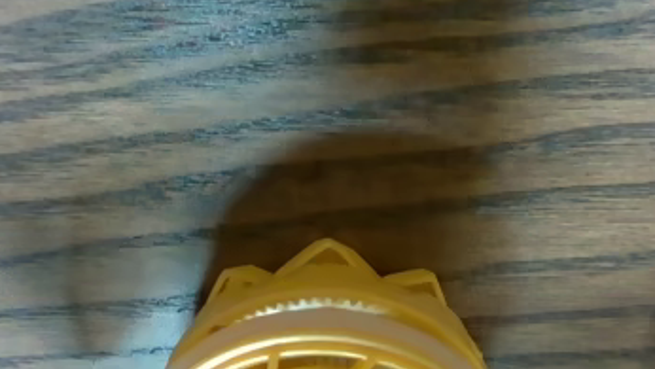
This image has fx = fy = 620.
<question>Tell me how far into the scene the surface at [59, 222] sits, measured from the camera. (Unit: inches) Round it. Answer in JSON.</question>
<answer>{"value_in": 4}</answer>
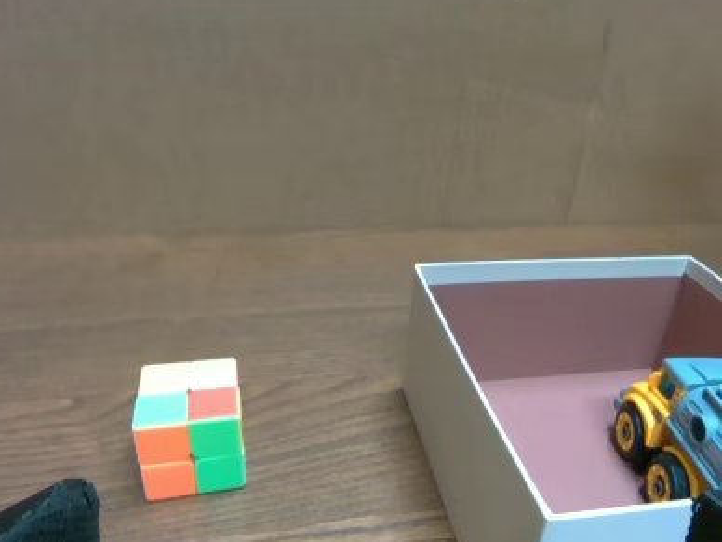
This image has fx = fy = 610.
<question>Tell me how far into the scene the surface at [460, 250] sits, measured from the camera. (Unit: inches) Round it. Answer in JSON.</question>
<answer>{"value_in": 24}</answer>
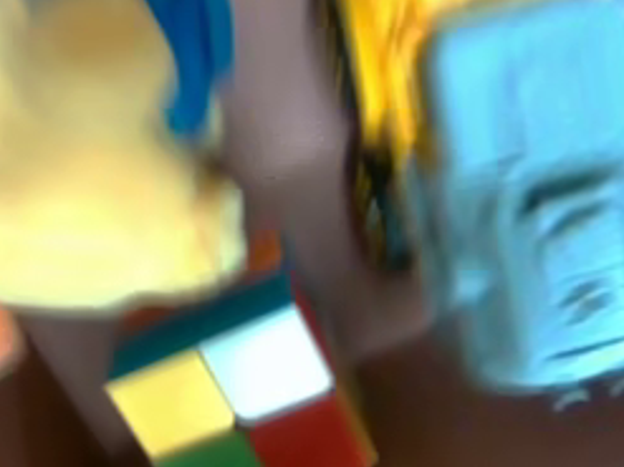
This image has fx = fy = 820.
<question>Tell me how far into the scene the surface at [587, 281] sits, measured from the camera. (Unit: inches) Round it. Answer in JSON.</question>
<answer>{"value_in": 7}</answer>
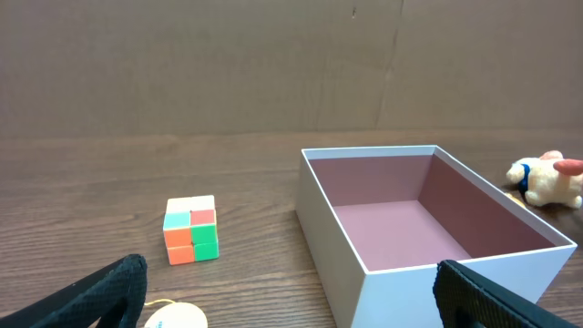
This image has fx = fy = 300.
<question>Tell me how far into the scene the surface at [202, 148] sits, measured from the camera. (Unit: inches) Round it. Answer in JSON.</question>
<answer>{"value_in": 21}</answer>
